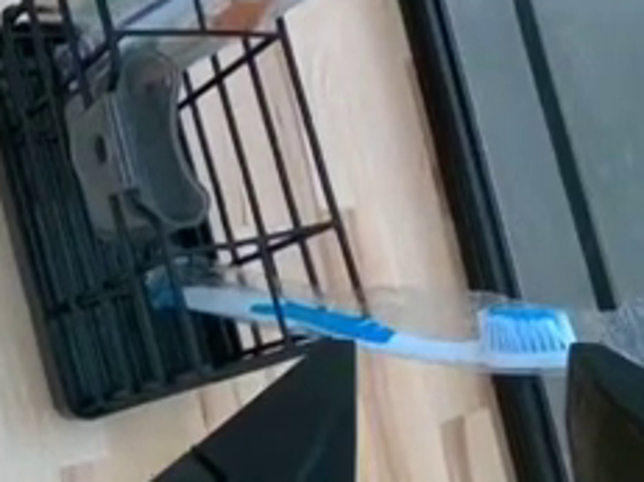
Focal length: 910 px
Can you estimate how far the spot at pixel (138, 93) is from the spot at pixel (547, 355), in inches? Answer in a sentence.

The distance of the spot at pixel (547, 355) from the spot at pixel (138, 93) is about 6.0 in.

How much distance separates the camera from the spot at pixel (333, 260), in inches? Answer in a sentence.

Seen from the camera, the spot at pixel (333, 260) lies at a depth of 17.8 in.

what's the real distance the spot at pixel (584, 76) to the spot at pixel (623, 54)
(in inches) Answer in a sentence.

The Euclidean distance from the spot at pixel (584, 76) to the spot at pixel (623, 54) measures 9.3 in.

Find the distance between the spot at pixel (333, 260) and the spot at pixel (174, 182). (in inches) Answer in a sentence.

The distance of the spot at pixel (333, 260) from the spot at pixel (174, 182) is about 6.5 in.

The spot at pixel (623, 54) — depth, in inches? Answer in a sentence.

The distance from the camera to the spot at pixel (623, 54) is 95.8 in.

